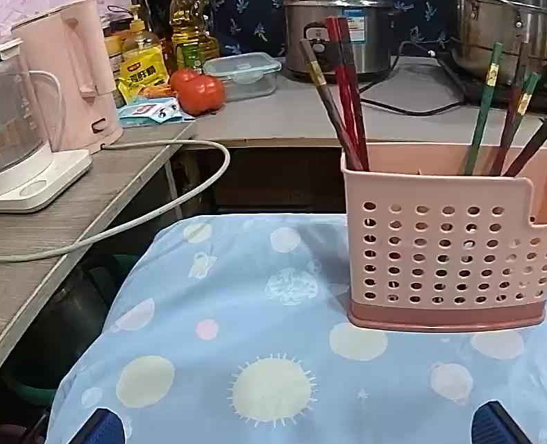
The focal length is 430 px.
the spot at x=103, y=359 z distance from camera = 0.354 metres
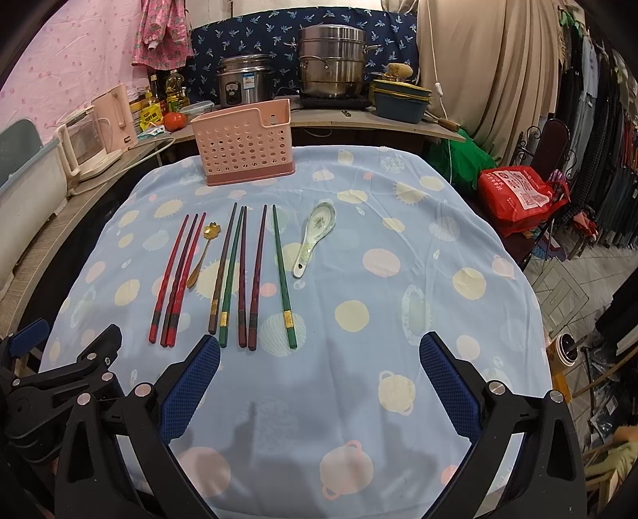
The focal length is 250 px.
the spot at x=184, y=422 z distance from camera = 0.067 metres
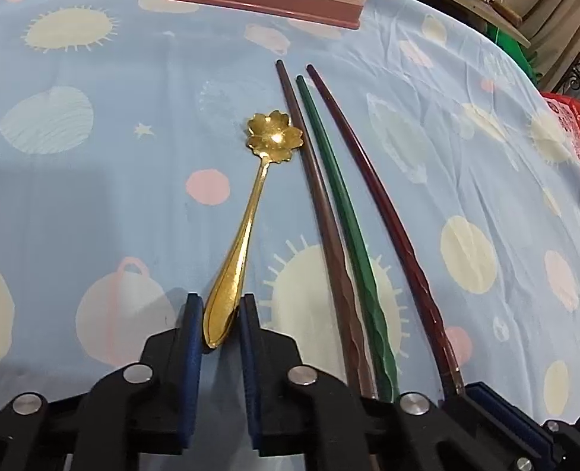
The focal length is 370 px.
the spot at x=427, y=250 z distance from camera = 0.181 metres
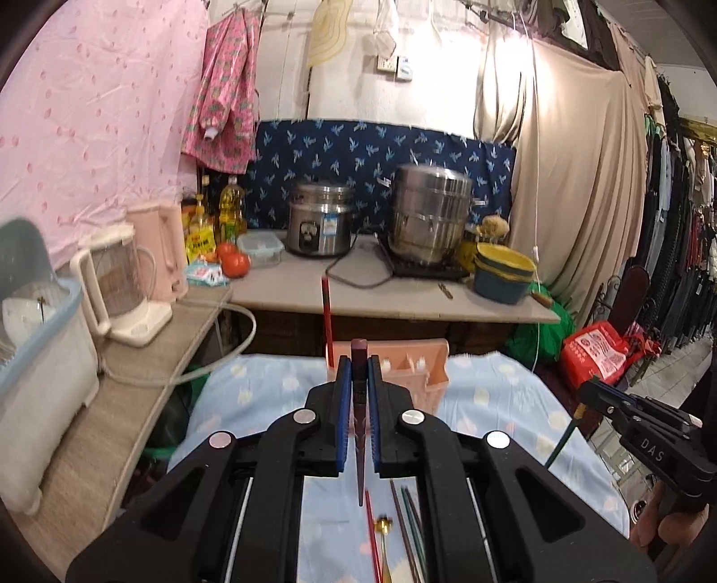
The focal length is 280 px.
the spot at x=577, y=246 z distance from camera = 1.057 metres
